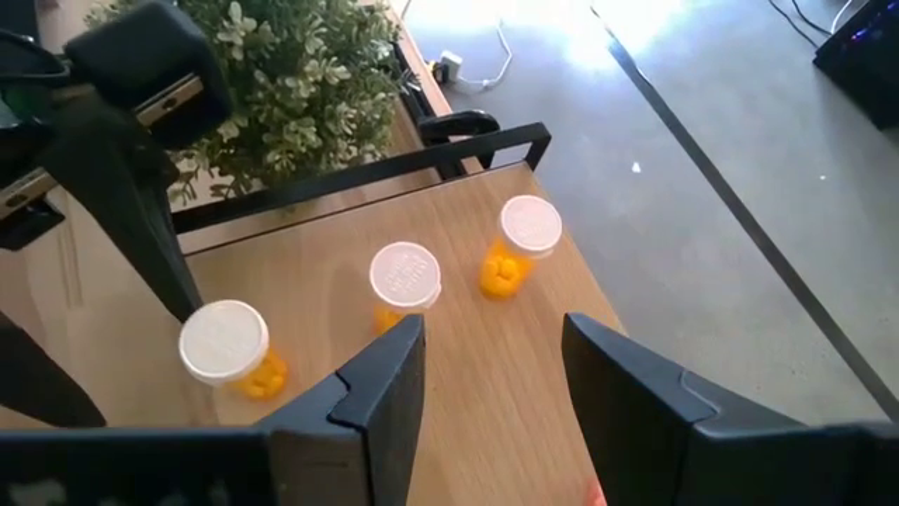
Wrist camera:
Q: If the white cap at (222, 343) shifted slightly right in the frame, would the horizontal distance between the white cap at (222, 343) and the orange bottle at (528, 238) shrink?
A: Yes.
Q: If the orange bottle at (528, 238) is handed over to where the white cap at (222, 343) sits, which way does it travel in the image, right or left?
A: Left.
